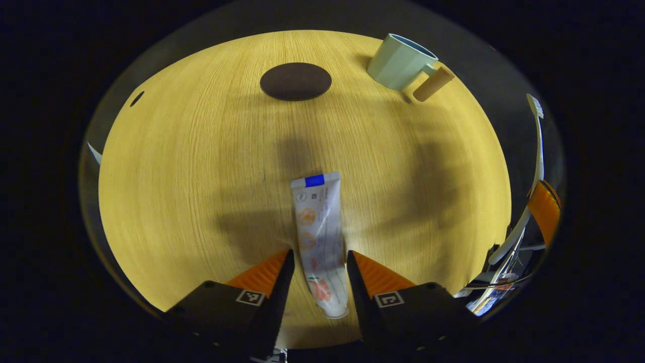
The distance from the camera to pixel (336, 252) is 0.142 m.
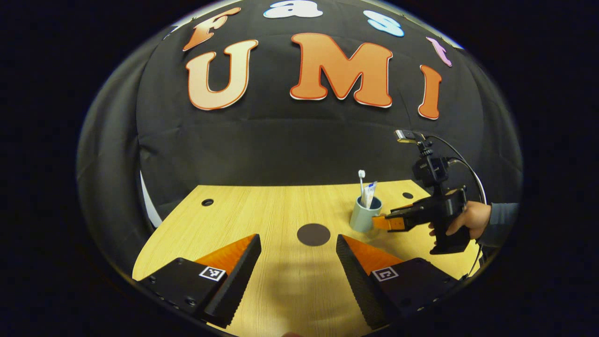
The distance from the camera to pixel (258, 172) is 0.602 m.
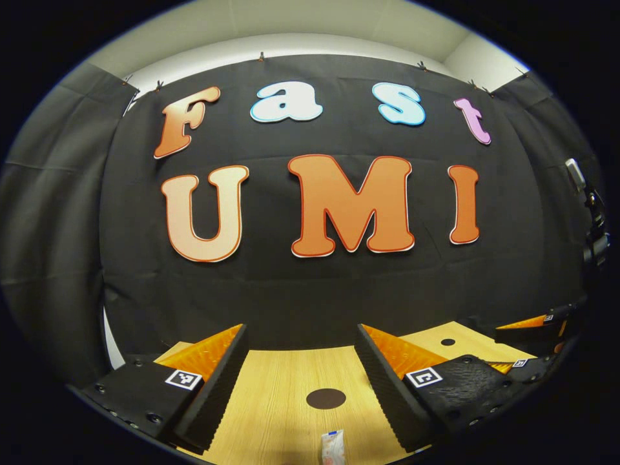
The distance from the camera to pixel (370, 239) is 0.579 m.
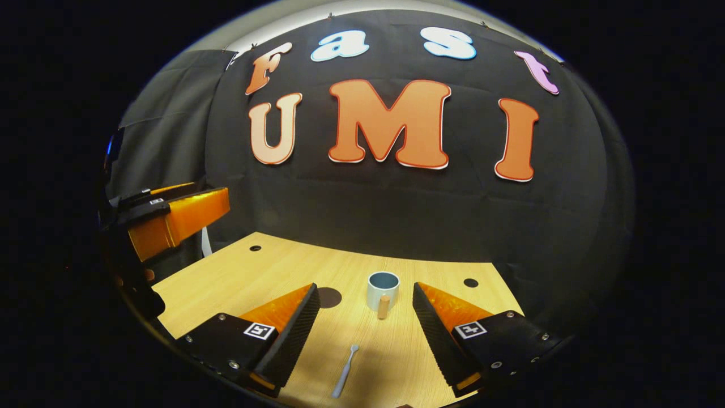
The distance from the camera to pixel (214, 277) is 0.427 m.
